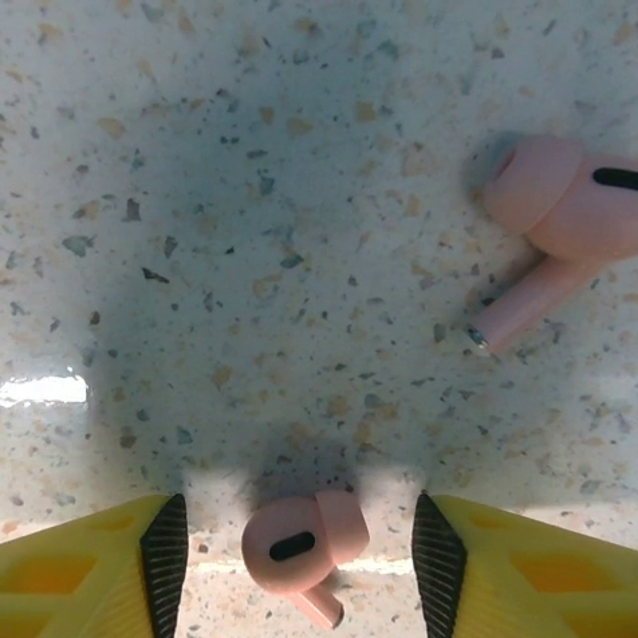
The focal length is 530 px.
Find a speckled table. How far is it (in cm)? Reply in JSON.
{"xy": [62, 201], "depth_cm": 7.5}
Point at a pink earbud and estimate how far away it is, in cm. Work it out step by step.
Position in the image: (303, 540)
Edge pixels: (285, 595), (321, 490)
Apparent size = √((321 − 285)² + (595 − 490)²) = 111 px
Actual size ≈ 1.8 cm
Distance from the camera = focal length × actual size / apparent size = 530 × 1.8 / 111 = 8.6 cm
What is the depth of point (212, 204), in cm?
7.6
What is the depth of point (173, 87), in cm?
7.0
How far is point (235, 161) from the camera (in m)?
0.073
